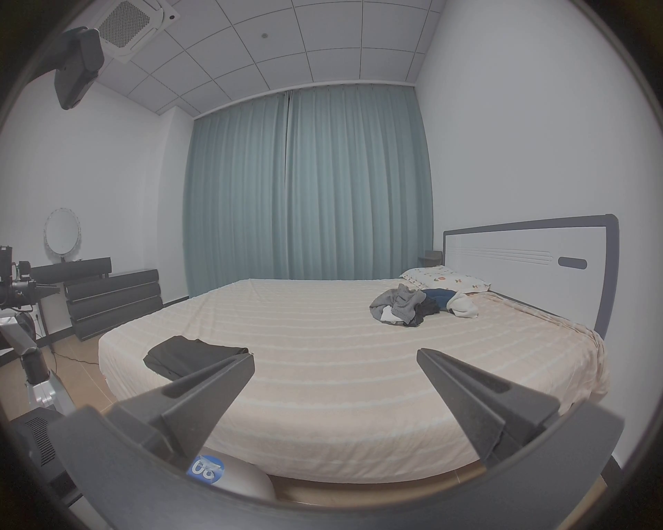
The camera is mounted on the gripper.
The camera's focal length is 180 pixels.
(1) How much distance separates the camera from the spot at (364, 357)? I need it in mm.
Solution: Looks like 490 mm.
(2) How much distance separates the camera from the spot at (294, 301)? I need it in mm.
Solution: Looks like 1040 mm.
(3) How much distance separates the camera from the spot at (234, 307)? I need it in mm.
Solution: Looks like 891 mm.
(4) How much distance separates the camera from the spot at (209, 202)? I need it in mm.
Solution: Looks like 2066 mm.
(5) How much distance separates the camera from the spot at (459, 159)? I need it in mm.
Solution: Looks like 1194 mm.
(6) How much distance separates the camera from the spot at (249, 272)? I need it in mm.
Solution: Looks like 2109 mm.
